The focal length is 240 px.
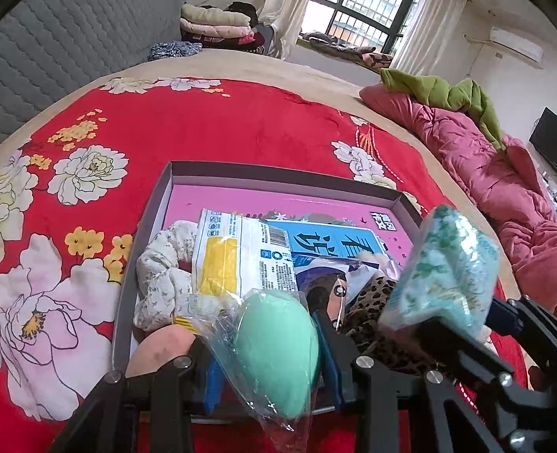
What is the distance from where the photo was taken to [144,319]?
0.107m

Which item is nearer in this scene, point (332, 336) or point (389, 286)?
point (332, 336)

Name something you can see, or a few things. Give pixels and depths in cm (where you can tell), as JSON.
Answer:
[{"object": "pink sponge", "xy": [160, 352], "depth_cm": 8.1}, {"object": "floral scrunchie", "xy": [164, 278], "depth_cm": 11.7}, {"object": "pink quilt", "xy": [512, 200]}, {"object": "grey tray", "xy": [277, 172], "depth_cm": 26.2}, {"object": "clear bag", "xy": [277, 352]}, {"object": "green blanket", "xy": [446, 90], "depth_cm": 74.2}]

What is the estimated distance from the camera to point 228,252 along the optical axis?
15.5 centimetres

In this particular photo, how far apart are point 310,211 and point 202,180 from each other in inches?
4.76

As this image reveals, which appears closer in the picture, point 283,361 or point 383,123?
point 283,361

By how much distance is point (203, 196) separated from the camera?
237 mm

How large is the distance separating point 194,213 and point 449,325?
0.215 metres

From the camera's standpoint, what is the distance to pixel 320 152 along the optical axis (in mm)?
378

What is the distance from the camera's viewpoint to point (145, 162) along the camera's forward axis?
0.244 metres

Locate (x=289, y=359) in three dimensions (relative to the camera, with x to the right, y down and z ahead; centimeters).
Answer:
(0.4, 4.9, 8.0)

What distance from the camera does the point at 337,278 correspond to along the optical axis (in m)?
0.152

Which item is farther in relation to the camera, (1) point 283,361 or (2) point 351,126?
(2) point 351,126

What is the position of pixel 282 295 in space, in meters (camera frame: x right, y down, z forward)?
(0.002, 0.031, 0.106)

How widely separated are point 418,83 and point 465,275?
1.031m

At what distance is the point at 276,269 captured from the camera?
0.529 ft

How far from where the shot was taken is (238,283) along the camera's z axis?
13.3 cm

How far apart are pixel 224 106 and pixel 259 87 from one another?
0.164m
